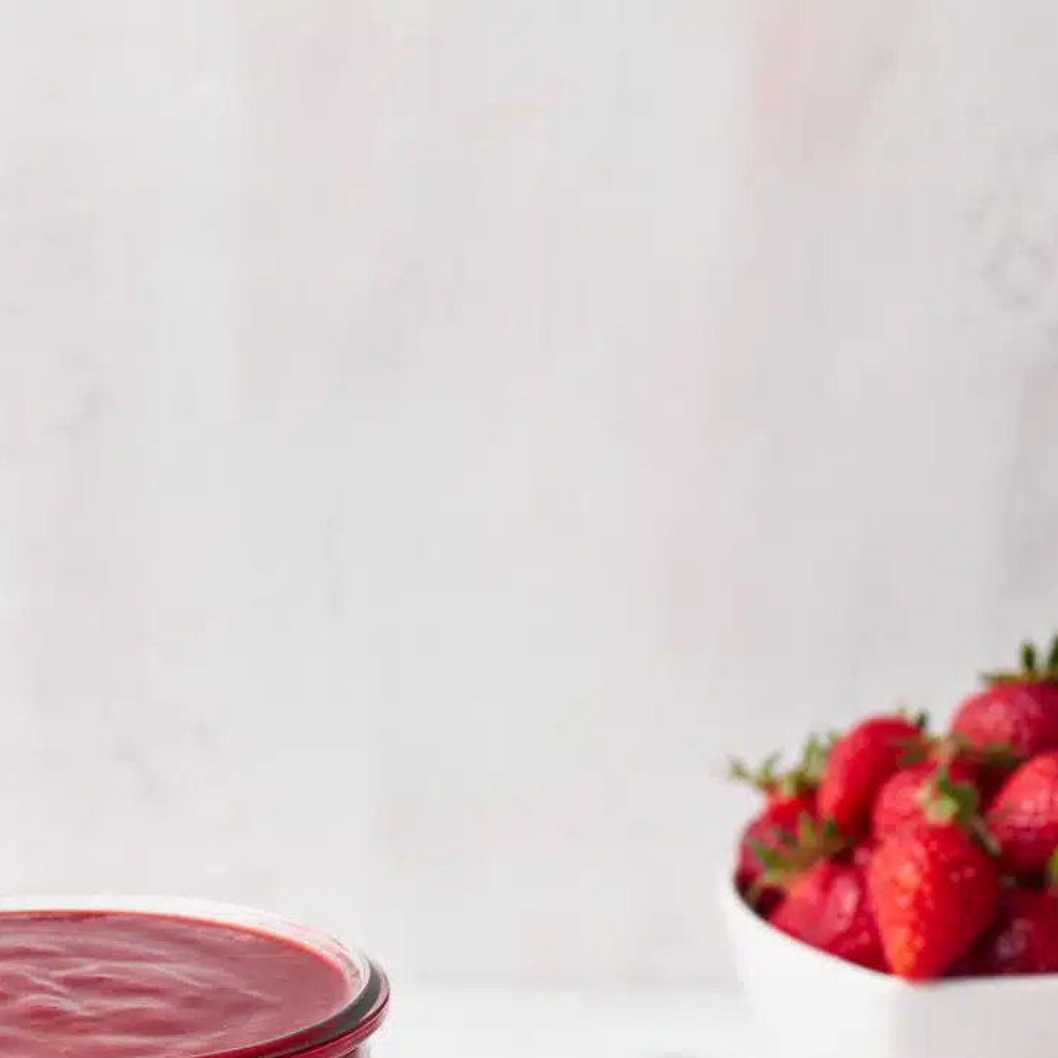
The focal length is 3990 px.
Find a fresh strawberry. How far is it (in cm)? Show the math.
Location: (934, 881)
Endpoints: (914, 981), (953, 779)
Size in pixels = sqrt((953 - 914)^2 + (981 - 779)^2) = 206 px
Real size ≈ 4.5 cm
Distance = focal length * real size / size in pixels = 3990 * 4.5 / 206 = 87.2 cm
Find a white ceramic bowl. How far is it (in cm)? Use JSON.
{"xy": [1001, 1017], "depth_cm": 88.2}
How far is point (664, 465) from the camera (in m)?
1.034
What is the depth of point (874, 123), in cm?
100.8
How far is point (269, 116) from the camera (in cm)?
100.1
